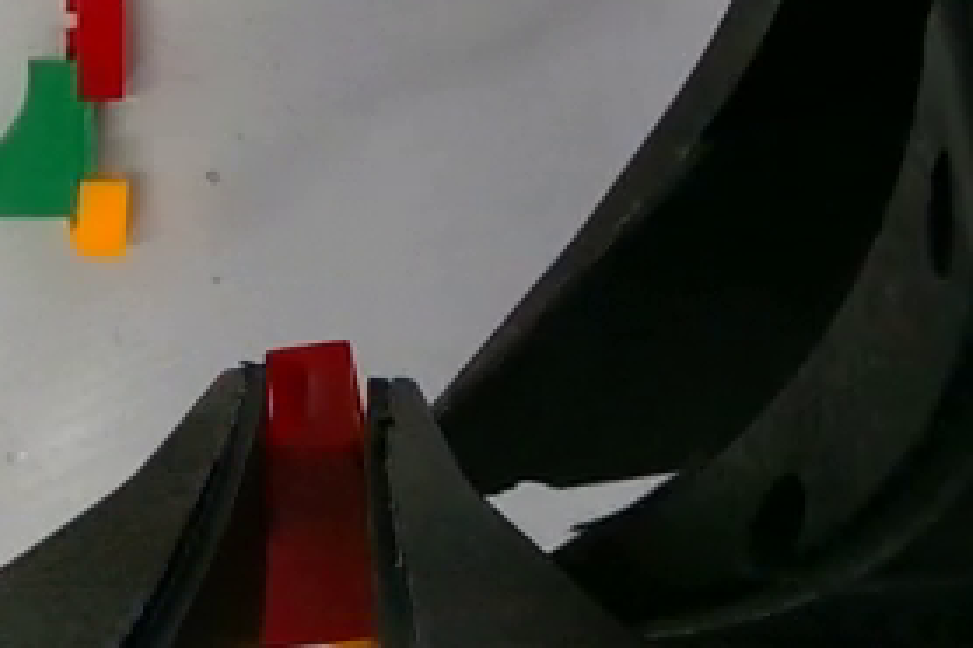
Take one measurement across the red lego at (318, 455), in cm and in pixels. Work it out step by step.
Real size ≈ 3.3 cm
Edges: (318, 345), (318, 646)
Size in pixels = 646 - 345 = 301 px
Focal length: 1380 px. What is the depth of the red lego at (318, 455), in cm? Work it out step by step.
Distance = focal length · real size / size in pixels = 1380 · 3.3 / 301 = 15.1 cm
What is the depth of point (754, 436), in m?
0.112
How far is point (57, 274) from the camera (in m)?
0.295
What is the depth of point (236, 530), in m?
0.111
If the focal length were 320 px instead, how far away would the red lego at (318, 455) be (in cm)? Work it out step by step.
Distance = focal length · real size / size in pixels = 320 · 3.3 / 301 = 3.5 cm
